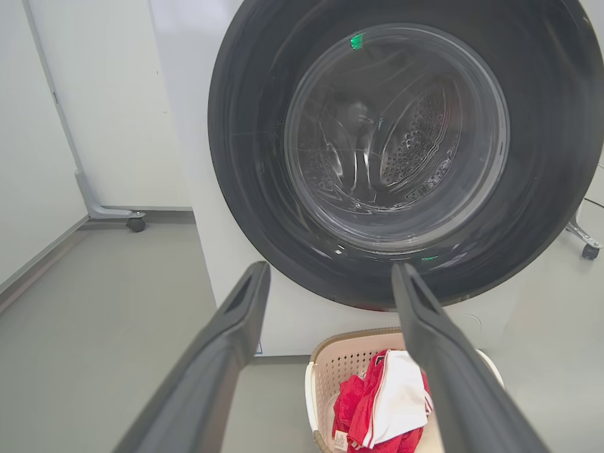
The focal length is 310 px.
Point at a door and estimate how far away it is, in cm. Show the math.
Location: (552, 158)
Endpoints: (211, 155), (599, 155)
Size in the image = 599 - 211 = 388 px
Actual size ~ 45.6 cm
Depth = focal length * actual size / size in the image = 310 * 45.6 / 388 = 36.4 cm
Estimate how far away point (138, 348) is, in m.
0.655
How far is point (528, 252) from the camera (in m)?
0.398
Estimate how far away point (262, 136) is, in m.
0.407
